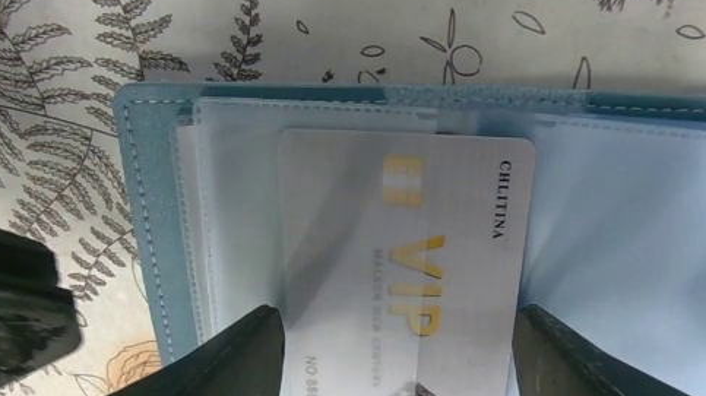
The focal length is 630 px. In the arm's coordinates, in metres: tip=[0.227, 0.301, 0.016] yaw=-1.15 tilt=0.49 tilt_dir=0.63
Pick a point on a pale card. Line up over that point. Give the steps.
Pale card: at (405, 202)
Where the gripper would land: (397, 317)
Gap right in the image ≈ 0.002 m
Gap up in the image ≈ 0.029 m
Image right, in the arm's axes = (cos(yaw), sin(yaw)) = (cos(-1.15), sin(-1.15)) = (0.408, -0.913)
Image up, in the arm's axes = (-sin(yaw), cos(yaw)) = (0.913, 0.408)
Move = gap right × image right + gap up × image up = 0.002 × (0.408, -0.913) + 0.029 × (0.913, 0.408) = (0.027, 0.010) m
Goal = tip + move = (0.227, 0.301) + (0.027, 0.010) = (0.254, 0.311) m
Length of the move = √(0.027² + 0.010²) = 0.029 m
Lined up before moving (within 0.02 m)? 0.029 ≥ 0.02, so no
